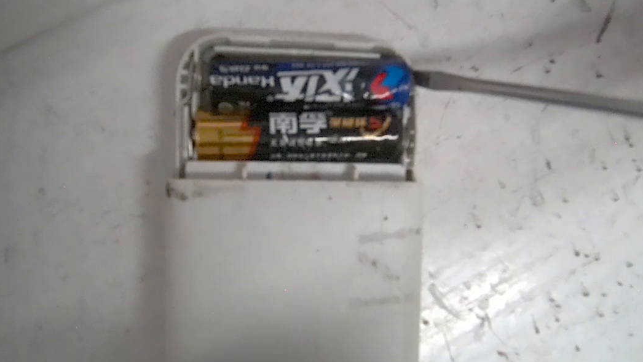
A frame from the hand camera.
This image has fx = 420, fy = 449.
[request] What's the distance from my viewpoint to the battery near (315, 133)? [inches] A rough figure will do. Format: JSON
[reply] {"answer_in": 3}
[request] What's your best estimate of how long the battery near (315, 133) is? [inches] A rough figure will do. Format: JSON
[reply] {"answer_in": 2}
